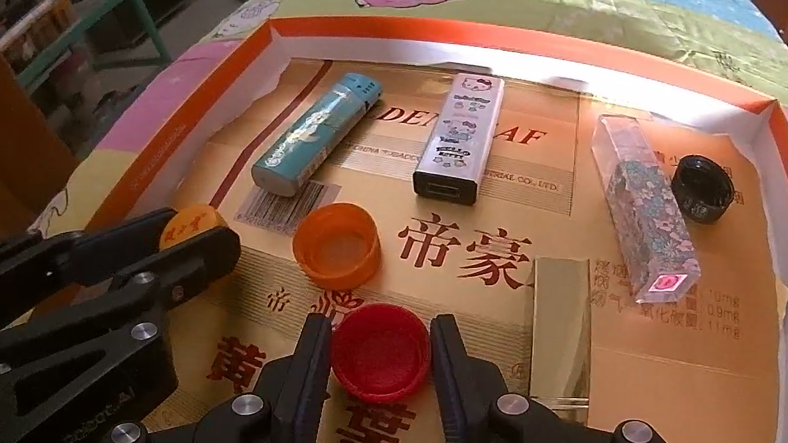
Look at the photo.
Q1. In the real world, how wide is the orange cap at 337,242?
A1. 1.2 inches

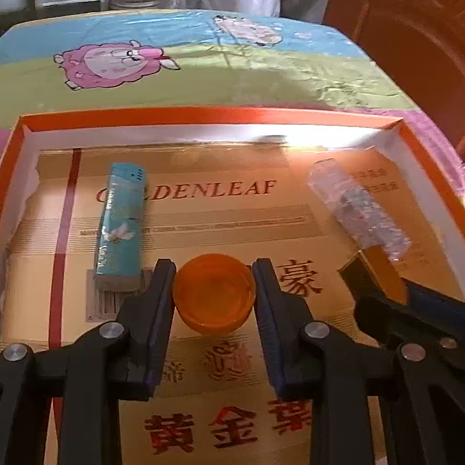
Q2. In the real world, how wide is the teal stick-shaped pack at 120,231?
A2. 0.8 inches

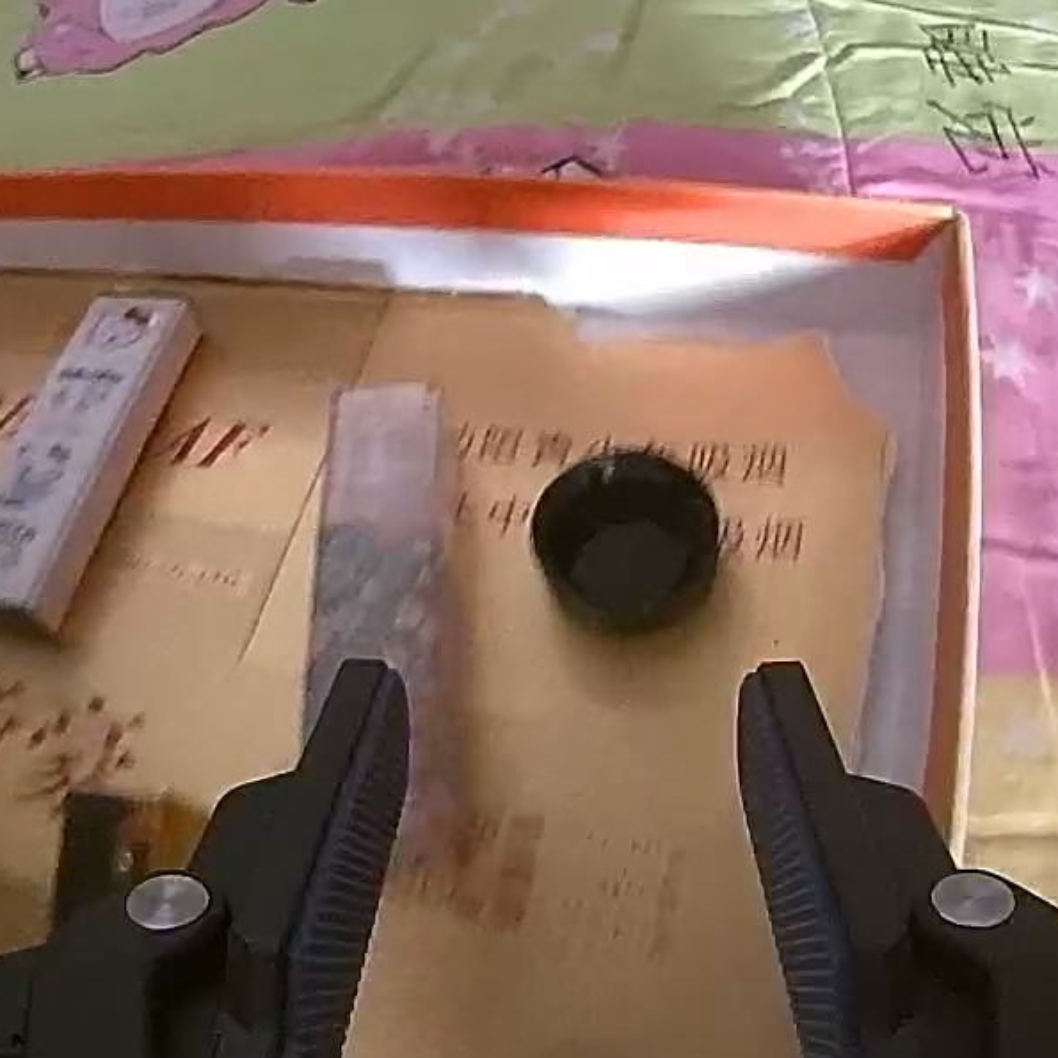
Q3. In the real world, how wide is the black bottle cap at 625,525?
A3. 1.2 inches

